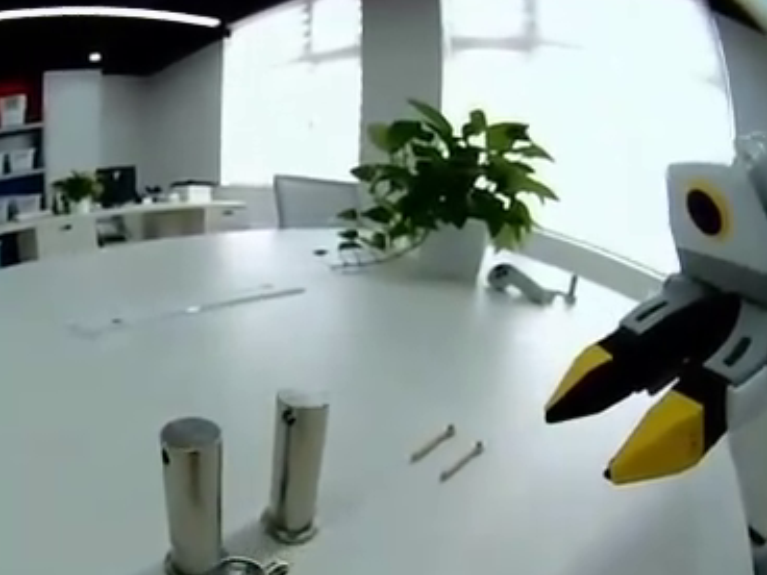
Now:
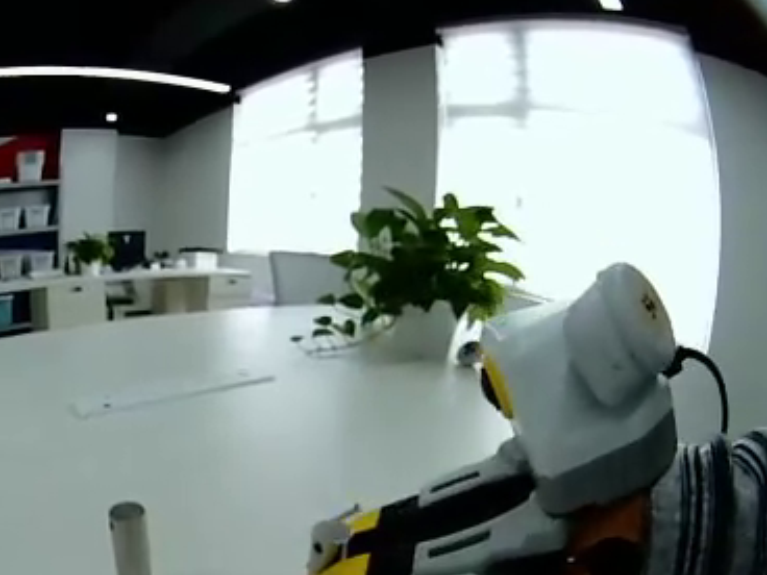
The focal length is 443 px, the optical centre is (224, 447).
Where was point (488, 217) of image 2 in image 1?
[521, 135]
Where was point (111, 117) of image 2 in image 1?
[95, 57]
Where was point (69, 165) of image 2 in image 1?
[53, 107]
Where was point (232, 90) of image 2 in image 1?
[222, 24]
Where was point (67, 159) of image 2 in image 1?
[50, 101]
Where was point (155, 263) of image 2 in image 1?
[147, 198]
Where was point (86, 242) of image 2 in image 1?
[74, 180]
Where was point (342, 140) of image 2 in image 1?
[340, 71]
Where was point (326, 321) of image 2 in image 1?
[352, 235]
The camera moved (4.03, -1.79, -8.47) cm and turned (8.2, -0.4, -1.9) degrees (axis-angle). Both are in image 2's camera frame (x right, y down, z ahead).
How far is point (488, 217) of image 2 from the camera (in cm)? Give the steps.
In image 1: (521, 135)
Lens distortion: too large to triangulate
Estimated depth ≈ 66.0 cm
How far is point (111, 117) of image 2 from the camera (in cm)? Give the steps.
In image 1: (95, 57)
Lens distortion: too large to triangulate
Estimated depth ≈ 446.2 cm
